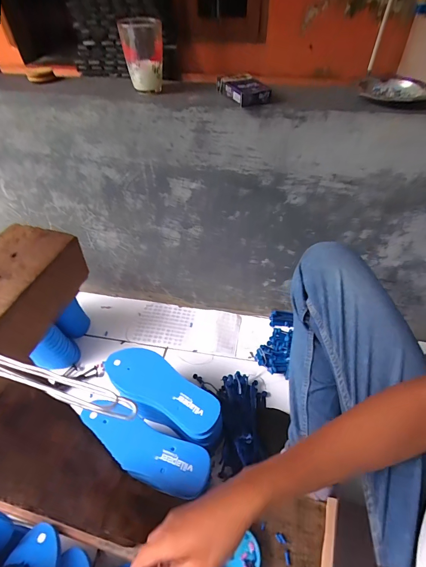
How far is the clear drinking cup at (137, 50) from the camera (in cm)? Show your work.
Edge pixels: (139, 16), (143, 92)
Actual size ≈ 12.6 cm
Apparent size = sqrt((143 - 139)^2 + (92 - 16)^2) = 76 px
Focal length ≈ 320 px
Distance from the camera = focal length * actual size / apparent size = 320 * 12.6 / 76 = 53.1 cm
